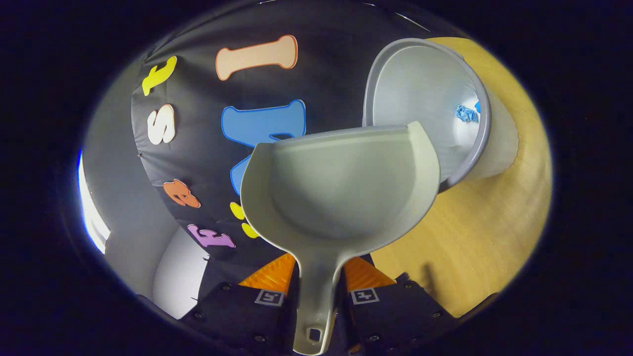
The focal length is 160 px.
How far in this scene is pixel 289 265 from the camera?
10.4 centimetres

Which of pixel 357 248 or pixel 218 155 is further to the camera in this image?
pixel 218 155

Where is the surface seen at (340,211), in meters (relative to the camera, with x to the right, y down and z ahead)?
(0.024, 0.034, 0.158)

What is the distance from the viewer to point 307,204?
167 mm

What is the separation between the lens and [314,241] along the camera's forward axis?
140 mm

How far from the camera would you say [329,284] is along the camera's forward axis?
0.302 ft

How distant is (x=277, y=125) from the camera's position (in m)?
0.520

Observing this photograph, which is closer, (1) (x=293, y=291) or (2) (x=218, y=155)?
(1) (x=293, y=291)

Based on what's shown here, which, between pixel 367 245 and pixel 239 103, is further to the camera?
pixel 239 103

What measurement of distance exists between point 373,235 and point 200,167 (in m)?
0.775

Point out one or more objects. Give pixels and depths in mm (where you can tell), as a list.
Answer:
- white panel (177, 277)
- bin (420, 94)
- dustpan (336, 188): 168 mm
- desktop (474, 232)

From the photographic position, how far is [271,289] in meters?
0.074

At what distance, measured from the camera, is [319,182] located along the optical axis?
0.568 ft

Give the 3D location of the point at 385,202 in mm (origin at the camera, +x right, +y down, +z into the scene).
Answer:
(69, 24, 147)

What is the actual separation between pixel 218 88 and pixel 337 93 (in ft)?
1.489

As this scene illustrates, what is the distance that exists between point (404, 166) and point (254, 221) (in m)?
0.167

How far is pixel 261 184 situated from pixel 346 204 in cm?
10.0

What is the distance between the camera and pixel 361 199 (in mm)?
158
